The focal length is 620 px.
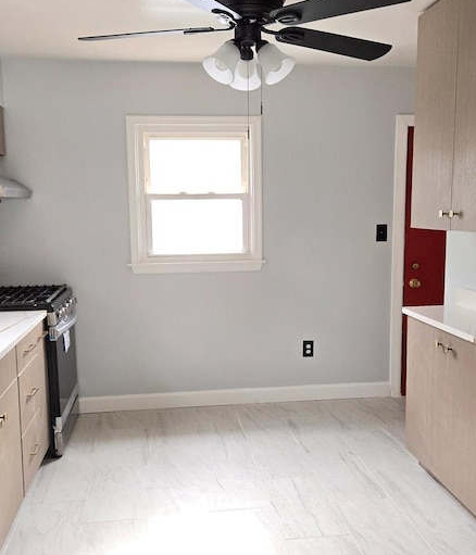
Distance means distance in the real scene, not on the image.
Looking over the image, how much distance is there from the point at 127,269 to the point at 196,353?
770 mm

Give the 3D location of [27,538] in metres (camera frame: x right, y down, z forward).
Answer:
(-0.93, 1.15, 2.67)

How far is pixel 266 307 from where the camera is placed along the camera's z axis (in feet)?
14.6

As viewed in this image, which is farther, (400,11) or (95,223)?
(95,223)

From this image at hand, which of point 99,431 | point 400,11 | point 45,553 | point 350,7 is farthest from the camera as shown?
point 99,431

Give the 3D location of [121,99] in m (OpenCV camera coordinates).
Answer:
(-0.78, -1.18, 4.16)

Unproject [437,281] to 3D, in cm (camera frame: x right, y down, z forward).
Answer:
(149, 3, 462)

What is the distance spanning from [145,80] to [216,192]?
878 millimetres

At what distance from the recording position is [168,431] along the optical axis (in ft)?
13.0

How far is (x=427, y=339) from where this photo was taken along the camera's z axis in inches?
121

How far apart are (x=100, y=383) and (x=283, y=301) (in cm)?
143

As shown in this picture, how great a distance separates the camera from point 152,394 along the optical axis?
14.4 feet

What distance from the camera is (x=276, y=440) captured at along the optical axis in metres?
3.80

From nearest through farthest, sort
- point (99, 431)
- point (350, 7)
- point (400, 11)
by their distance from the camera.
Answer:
1. point (350, 7)
2. point (400, 11)
3. point (99, 431)

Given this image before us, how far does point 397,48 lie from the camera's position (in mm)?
3878

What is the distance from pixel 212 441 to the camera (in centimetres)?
378

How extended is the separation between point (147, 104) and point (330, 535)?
2.94 m

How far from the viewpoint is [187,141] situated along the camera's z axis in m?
4.33

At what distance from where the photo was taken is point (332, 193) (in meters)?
4.44

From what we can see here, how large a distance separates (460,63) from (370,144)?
1654 millimetres

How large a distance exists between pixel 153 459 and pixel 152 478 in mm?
249

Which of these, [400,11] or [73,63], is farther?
[73,63]
